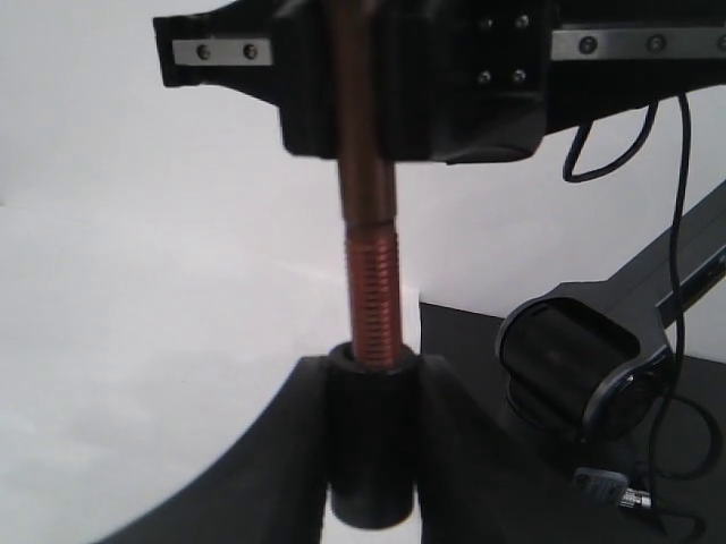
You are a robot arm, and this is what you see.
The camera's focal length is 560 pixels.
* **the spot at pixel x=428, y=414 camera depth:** 9.6 centimeters
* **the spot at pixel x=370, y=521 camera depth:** 10.8 centimeters
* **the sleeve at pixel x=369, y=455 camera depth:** 10.4 centimeters
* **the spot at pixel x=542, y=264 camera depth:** 70.5 centimeters
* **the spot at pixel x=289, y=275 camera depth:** 72.3 centimeters
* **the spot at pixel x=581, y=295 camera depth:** 39.5 centimeters
